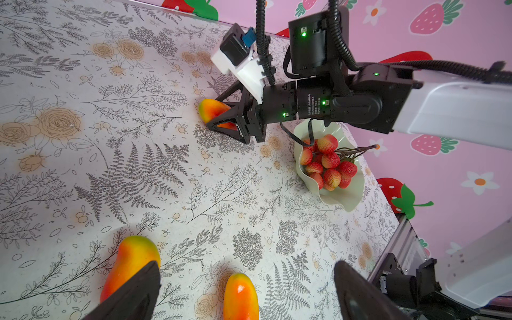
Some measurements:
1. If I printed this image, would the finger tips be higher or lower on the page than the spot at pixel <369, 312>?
In the image, the finger tips appear higher than the spot at pixel <369, 312>.
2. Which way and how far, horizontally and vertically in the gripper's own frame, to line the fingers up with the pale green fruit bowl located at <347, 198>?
The sideways and vertical offset from the gripper's axis to the pale green fruit bowl located at <347, 198> is 23.2 cm to the right and 15.9 cm down.
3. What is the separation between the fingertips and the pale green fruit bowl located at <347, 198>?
It's 39.3 cm.
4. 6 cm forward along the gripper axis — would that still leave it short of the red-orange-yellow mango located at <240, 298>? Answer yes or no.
yes
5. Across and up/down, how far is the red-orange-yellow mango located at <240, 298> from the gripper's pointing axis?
Move 0.9 cm to the left and 16.5 cm down.
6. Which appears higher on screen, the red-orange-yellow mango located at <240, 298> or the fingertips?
The fingertips are higher in the image.
